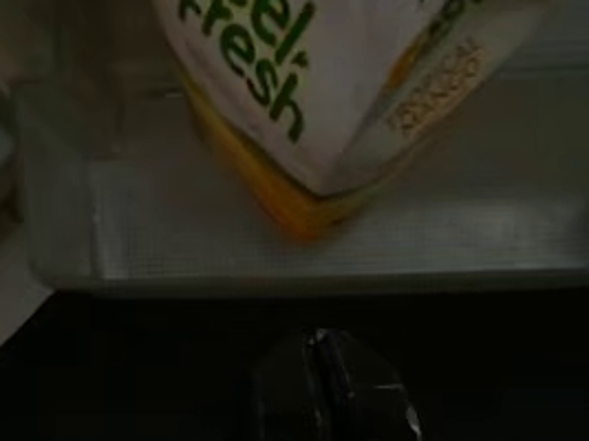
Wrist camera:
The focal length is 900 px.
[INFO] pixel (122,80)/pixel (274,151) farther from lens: pixel (122,80)
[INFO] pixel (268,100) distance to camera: 221 mm
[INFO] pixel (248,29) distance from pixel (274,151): 35 mm
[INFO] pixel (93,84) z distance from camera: 294 mm
